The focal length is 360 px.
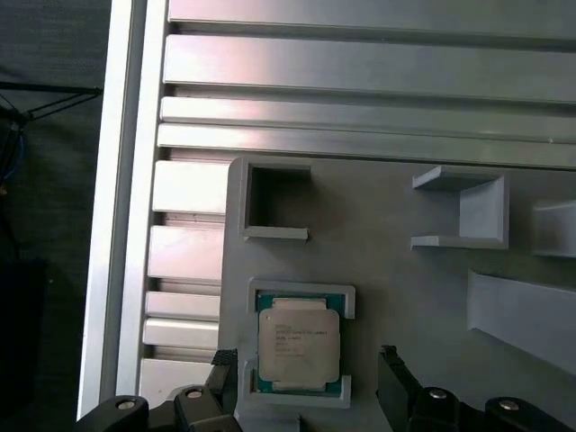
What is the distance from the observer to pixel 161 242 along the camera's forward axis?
216 mm

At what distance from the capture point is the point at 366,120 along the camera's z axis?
0.217 meters

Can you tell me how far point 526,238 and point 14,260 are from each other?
118.3 centimetres

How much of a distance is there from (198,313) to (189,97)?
0.133 m

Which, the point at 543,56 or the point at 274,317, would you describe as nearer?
the point at 274,317

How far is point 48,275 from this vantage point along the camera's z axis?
1.077m

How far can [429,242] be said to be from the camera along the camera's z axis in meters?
0.174

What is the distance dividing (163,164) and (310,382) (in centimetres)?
15.2

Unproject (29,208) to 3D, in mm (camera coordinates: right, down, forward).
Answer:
(-797, -35, 1096)

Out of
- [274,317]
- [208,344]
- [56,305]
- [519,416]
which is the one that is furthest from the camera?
[56,305]

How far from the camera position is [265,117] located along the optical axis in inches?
8.60

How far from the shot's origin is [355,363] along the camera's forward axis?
0.661 feet

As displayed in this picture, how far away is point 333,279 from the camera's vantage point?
204 millimetres

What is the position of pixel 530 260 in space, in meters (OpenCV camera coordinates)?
(0.140, 0.023, 0.202)

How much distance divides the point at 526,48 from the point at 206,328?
0.855 ft

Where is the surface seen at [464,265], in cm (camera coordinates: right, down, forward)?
(10.2, 2.6, 20.3)

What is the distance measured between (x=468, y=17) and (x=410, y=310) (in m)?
0.182

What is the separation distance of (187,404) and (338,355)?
4.16 inches

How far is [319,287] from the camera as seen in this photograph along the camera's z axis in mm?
193

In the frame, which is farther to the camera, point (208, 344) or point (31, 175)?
point (31, 175)

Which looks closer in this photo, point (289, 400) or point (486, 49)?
point (289, 400)

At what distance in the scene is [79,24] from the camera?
1138mm

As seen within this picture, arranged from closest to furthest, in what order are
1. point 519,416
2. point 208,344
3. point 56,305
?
1. point 519,416
2. point 208,344
3. point 56,305
